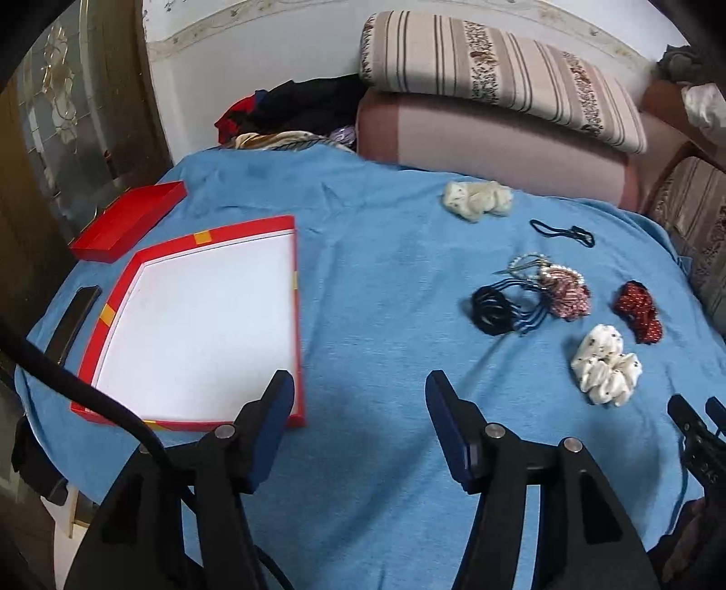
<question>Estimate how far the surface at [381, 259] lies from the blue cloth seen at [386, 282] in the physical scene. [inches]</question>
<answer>1.5 in</answer>
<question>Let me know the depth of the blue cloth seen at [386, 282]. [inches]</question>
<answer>12.1 in</answer>
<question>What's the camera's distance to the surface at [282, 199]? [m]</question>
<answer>0.438 m</answer>
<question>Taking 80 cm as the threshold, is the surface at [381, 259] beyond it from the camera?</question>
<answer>No</answer>
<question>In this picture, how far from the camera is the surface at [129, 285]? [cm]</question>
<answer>29.9 cm</answer>
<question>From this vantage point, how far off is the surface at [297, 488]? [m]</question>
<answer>0.166 m</answer>
